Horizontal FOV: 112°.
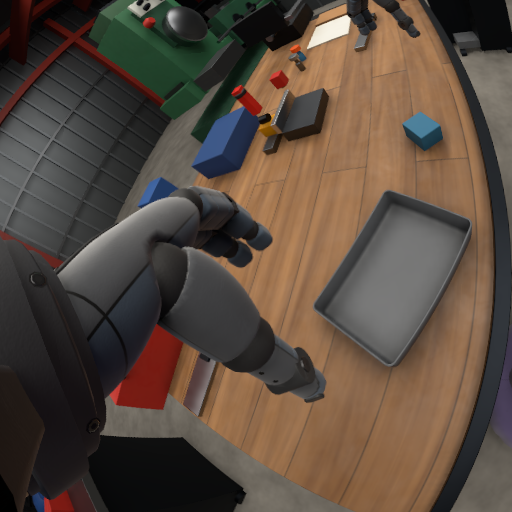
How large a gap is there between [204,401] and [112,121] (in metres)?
6.357

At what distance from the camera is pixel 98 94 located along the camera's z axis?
4454 millimetres

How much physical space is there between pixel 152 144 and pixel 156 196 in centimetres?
589.5

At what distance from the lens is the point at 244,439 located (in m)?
0.384

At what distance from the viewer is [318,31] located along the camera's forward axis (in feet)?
2.881

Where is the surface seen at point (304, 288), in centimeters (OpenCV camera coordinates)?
(8.3, 5.6, 44.3)

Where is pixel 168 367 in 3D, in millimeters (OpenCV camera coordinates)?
(-208, 265, 561)

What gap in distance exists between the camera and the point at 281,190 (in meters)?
0.587

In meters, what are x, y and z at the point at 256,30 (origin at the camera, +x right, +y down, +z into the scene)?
(0.002, -1.025, 0.885)

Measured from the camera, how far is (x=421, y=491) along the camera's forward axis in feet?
0.611

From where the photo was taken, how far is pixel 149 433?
1.798 meters

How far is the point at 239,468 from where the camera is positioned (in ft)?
3.913

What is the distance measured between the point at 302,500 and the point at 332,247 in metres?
1.329

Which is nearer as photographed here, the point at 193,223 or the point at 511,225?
the point at 193,223

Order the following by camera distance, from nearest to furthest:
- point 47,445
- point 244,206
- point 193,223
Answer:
point 47,445, point 193,223, point 244,206

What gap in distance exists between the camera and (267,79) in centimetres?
94.9

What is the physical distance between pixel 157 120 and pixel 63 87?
256.6 centimetres

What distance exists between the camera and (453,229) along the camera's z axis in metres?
0.304

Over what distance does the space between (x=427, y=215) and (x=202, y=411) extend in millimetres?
545

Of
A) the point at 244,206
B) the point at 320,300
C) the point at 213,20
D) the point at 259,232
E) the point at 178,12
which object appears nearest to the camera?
the point at 259,232

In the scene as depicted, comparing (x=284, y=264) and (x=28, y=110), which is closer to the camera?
(x=284, y=264)

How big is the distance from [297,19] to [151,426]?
119.72 inches

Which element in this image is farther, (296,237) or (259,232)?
(296,237)
